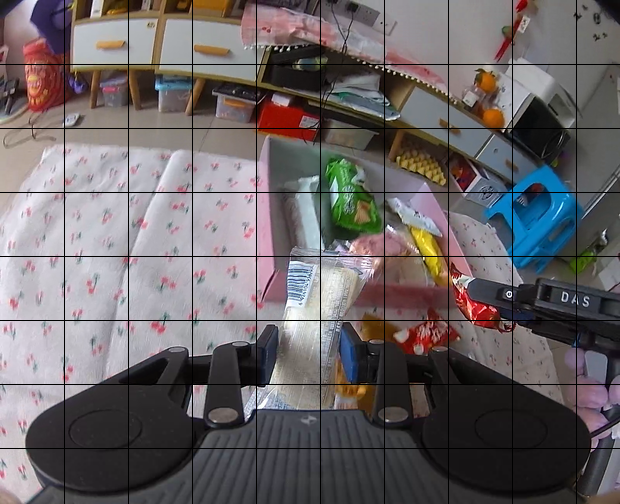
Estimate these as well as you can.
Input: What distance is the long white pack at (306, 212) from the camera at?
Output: 28.2 cm
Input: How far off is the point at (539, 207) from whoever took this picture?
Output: 119.6 cm
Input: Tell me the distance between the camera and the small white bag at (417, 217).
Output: 34.6 cm
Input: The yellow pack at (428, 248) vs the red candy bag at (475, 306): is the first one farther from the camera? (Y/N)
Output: Y
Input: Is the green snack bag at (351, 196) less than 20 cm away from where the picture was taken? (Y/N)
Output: N
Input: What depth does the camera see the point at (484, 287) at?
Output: 17.5 cm
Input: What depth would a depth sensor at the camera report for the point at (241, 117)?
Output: 97.9 cm
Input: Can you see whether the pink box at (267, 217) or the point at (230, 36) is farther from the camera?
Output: The point at (230, 36)
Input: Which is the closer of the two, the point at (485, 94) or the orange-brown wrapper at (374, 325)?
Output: The orange-brown wrapper at (374, 325)
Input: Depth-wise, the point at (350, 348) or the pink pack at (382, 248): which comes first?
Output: The point at (350, 348)
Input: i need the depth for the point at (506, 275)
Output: 41.7 cm
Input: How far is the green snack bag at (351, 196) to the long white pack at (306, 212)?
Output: 5.6 cm
